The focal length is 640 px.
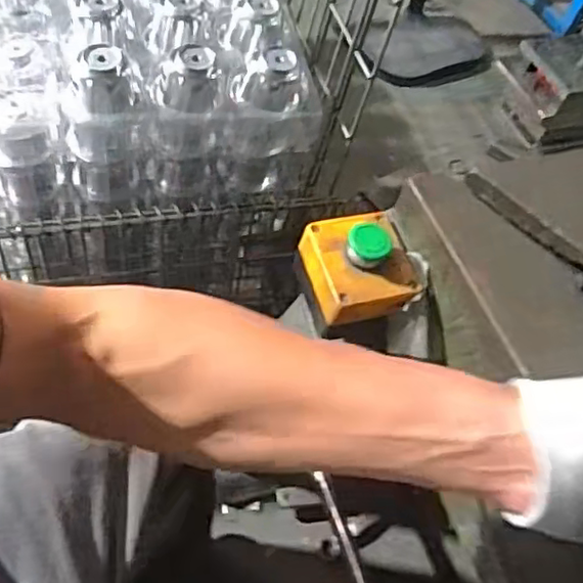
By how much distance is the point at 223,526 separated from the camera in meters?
1.099

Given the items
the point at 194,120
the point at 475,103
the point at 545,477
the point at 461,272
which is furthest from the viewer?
the point at 475,103

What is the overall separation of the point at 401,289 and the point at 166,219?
393 millimetres

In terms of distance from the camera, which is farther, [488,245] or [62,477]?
[62,477]

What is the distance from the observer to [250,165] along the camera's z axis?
86.8cm

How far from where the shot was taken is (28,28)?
0.784 metres

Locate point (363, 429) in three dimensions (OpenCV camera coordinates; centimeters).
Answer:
(3.4, 6.5, 34.4)

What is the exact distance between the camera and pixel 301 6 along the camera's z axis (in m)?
0.881

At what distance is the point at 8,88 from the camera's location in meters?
0.734

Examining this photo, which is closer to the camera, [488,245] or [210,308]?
[210,308]

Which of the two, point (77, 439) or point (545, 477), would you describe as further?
point (77, 439)

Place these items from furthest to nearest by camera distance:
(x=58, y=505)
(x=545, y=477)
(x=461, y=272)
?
(x=58, y=505) > (x=461, y=272) > (x=545, y=477)

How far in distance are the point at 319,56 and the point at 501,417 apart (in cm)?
66.3

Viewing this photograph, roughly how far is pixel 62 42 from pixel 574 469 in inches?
28.90

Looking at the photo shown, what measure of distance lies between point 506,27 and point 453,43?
367 millimetres

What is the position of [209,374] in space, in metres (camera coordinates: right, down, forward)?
(-0.044, 0.040, 0.343)

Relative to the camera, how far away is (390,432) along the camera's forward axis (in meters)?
0.343

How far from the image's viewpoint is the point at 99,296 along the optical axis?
0.350m

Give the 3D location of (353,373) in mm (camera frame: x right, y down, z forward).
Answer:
(31, 39, 351)

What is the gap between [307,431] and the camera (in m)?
0.347

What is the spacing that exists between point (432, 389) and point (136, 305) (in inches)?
6.31

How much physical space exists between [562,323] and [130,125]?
506 mm

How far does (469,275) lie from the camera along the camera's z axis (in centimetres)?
49.2
